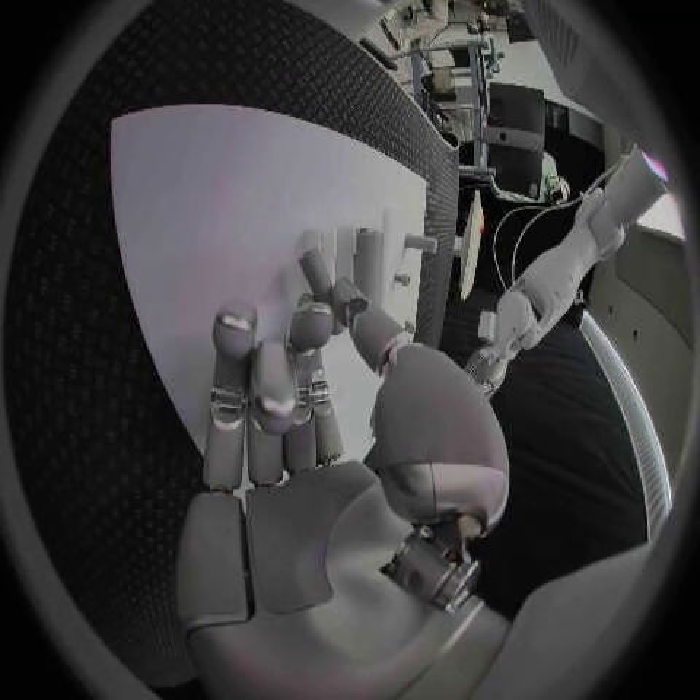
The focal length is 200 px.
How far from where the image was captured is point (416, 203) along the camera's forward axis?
10.12 inches

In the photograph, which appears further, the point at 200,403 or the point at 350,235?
the point at 350,235

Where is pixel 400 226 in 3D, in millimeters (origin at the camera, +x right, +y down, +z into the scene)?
(70, -125, 225)

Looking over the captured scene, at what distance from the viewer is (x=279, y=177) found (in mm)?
101

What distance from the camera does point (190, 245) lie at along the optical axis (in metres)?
0.07

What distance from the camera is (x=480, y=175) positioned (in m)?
0.75

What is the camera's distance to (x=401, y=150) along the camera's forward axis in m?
0.20

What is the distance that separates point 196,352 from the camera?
0.297 feet

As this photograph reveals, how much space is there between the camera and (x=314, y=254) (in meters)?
0.12

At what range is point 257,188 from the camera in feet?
0.30

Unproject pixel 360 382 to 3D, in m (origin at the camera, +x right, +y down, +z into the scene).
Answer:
(0.020, 0.035, 0.252)

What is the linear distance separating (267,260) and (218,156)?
0.192 feet

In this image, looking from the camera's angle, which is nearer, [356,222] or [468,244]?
[356,222]

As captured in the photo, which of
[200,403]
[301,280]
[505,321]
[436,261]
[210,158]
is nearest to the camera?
[210,158]

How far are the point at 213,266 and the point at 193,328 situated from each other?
0.096 ft

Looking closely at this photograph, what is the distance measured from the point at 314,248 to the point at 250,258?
0.05 meters

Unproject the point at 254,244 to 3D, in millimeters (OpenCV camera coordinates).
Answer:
(-54, -50, 103)

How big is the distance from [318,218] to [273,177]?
4.3 centimetres

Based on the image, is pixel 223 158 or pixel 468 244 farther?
pixel 468 244

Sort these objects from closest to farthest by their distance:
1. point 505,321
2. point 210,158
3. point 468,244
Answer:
1. point 210,158
2. point 505,321
3. point 468,244

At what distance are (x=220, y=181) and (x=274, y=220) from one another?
0.04m

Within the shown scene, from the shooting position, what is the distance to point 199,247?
78 millimetres
